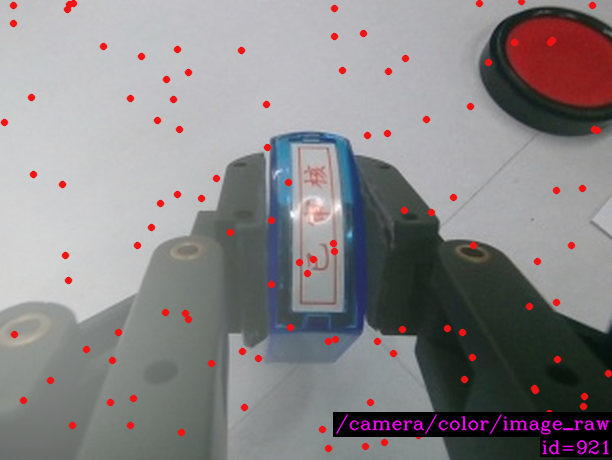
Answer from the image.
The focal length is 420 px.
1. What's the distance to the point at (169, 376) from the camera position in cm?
~5.5 cm
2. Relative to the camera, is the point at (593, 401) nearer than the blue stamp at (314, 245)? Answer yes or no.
Yes
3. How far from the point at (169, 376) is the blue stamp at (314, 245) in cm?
~4.3 cm
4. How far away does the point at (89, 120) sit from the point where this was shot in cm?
~17.5 cm
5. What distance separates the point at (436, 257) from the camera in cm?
~8.1 cm
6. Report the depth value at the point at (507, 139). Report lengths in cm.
~19.2 cm
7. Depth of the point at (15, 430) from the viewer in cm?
~4.6 cm
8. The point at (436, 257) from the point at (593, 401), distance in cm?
~3.4 cm
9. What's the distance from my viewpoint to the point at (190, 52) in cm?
~19.6 cm
